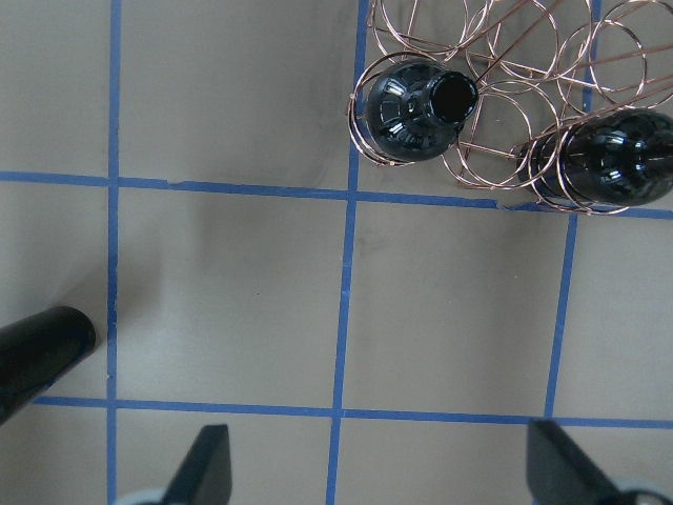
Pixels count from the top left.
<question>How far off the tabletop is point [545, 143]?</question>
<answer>2.6 inches</answer>
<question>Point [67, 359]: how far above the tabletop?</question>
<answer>2.4 inches</answer>
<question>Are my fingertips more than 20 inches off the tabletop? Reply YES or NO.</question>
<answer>NO</answer>
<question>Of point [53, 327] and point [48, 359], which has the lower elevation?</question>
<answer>point [53, 327]</answer>
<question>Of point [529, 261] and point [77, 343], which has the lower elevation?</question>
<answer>point [529, 261]</answer>
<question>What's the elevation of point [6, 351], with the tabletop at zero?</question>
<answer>4.9 inches</answer>
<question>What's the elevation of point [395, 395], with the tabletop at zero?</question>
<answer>0.0 inches</answer>
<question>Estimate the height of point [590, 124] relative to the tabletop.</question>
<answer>5.0 inches</answer>
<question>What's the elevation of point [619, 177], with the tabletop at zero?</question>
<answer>6.3 inches</answer>
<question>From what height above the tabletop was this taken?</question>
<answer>20.1 inches</answer>
